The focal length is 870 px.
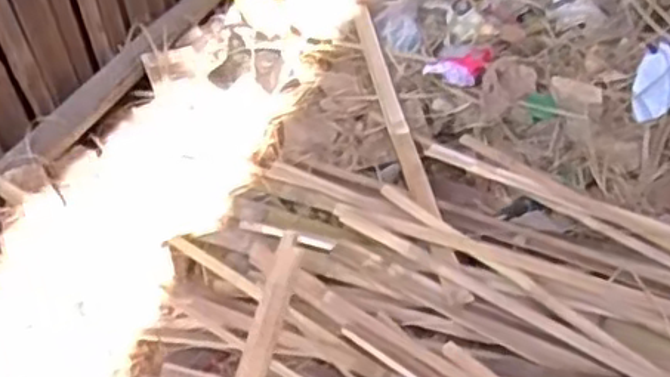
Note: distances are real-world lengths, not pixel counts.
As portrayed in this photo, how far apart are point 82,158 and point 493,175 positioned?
51.2 centimetres

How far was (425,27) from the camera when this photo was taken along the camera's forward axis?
1.220m

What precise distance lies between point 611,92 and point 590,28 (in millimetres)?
136

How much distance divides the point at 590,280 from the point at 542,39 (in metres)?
0.473

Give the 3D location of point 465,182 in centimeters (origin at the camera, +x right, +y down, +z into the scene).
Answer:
(15.9, -0.7, 105.1)

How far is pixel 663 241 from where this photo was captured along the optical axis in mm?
926

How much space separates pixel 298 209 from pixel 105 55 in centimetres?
38.3

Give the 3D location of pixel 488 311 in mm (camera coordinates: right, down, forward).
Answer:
(154, 123, 862)

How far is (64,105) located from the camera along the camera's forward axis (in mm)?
1116

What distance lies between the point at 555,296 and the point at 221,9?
726mm

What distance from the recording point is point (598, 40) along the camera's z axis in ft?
3.947

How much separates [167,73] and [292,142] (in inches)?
8.10

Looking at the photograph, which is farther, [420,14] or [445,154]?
[420,14]

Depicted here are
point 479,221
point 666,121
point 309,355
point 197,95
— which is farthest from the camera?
point 197,95

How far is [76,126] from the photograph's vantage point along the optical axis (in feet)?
3.621

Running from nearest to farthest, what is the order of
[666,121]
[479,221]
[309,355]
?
1. [309,355]
2. [479,221]
3. [666,121]

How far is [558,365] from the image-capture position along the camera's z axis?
0.838 meters

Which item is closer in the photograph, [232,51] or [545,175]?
[545,175]

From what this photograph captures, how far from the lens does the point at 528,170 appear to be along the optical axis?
1.014 m

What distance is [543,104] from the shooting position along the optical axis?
108.4 centimetres

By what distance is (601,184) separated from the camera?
1.006 metres

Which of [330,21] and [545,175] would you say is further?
[330,21]

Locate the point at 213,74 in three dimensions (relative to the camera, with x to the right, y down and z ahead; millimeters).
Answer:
(-166, -157, 1210)
